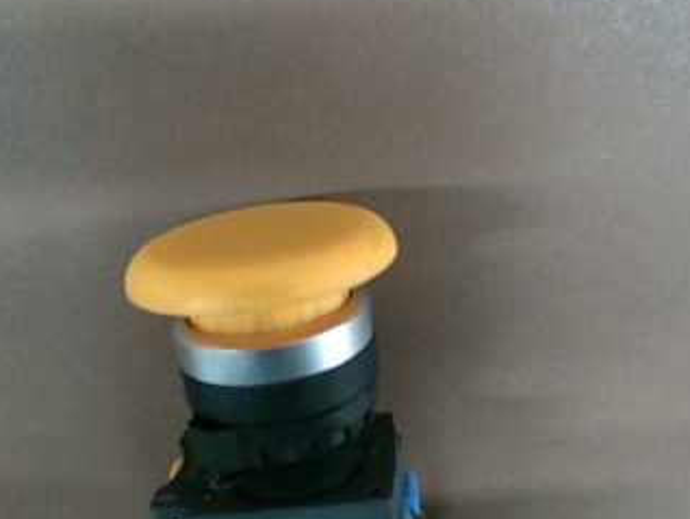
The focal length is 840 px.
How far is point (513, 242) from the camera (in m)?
0.143
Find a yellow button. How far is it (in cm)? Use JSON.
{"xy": [272, 268], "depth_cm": 11.8}
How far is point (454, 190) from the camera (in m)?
0.141
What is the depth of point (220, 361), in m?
0.119
